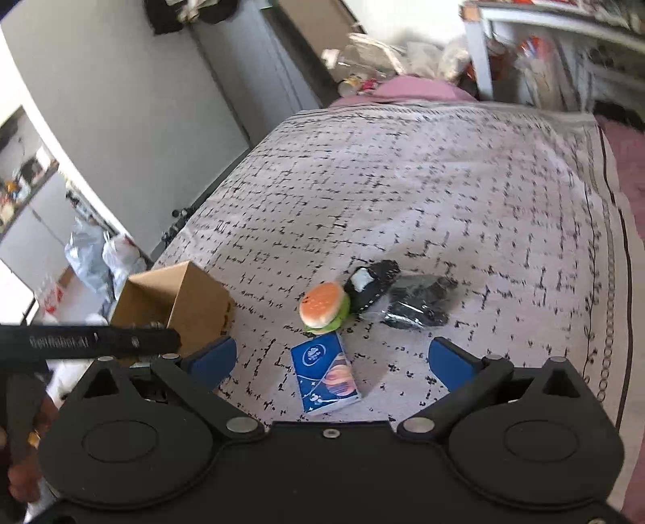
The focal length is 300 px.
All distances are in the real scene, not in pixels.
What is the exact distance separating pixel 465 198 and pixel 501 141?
0.17 metres

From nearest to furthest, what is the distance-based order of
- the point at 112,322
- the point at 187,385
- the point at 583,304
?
the point at 187,385, the point at 583,304, the point at 112,322

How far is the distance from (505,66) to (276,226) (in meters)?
0.80

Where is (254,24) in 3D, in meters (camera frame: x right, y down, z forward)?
(-0.355, -1.126, 1.035)

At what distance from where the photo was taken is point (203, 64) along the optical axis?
1.31 meters

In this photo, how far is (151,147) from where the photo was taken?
1.24 m

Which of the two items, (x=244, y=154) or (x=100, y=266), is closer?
(x=100, y=266)

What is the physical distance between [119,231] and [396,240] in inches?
59.47

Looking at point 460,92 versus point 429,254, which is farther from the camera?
point 460,92

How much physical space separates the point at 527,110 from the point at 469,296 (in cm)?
45.1

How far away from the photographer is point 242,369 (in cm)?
33.2

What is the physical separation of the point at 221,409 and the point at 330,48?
103.7 cm

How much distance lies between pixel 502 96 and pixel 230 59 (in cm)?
133.0

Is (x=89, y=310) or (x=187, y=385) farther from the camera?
(x=89, y=310)

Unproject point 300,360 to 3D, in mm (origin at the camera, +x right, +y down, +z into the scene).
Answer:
(-29, 92, 282)

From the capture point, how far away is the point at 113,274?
1282mm

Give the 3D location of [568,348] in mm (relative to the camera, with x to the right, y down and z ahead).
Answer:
(225, 78, 212)

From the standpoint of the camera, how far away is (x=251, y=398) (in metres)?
0.30

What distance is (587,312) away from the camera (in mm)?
221

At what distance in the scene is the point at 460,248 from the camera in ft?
1.04

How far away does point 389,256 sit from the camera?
349 mm

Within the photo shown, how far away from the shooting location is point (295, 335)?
0.33m

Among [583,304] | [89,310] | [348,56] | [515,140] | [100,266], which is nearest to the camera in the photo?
[583,304]
